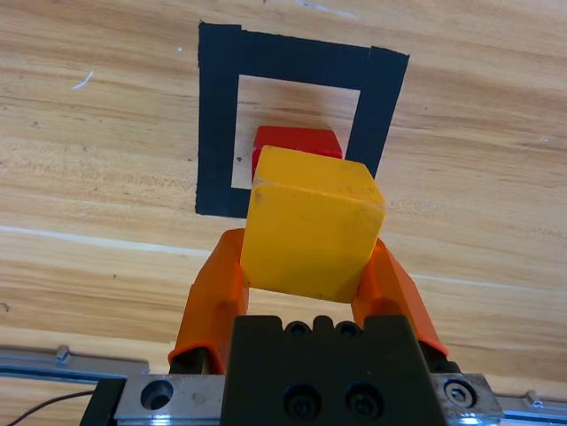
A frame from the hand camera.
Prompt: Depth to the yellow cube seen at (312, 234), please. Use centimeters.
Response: 11.2

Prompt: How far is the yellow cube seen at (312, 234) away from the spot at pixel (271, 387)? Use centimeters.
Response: 5.6

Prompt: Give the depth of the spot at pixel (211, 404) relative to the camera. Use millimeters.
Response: 72

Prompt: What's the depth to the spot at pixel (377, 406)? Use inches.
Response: 2.5

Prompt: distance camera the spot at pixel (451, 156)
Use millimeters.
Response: 194

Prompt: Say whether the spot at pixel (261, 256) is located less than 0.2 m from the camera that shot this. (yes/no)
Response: yes

